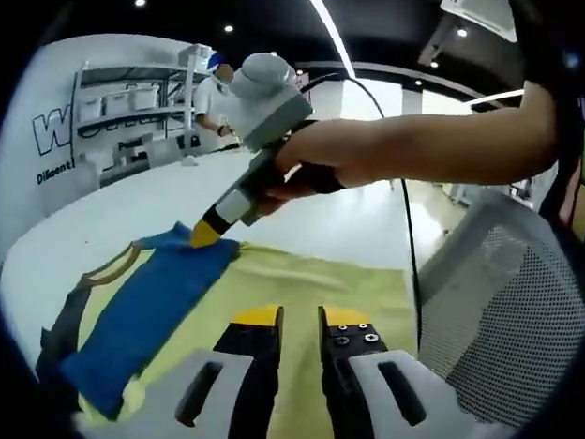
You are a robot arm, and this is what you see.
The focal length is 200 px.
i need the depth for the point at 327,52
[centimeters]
The distance from the camera to the point at 327,52 is 332.4 centimeters.
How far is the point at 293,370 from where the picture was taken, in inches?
Measured from the camera, the point at 293,370 is 5.2 inches away.
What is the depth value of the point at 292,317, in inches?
The estimated depth of the point at 292,317 from the camera is 7.4 inches.
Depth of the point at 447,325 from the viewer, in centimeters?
The camera is separated from the point at 447,325 by 14.3 centimeters.
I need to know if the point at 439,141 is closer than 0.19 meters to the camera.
Yes
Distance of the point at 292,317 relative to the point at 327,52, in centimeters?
A straight line from the point at 327,52 to the point at 292,317 would be 507.7 centimeters long.
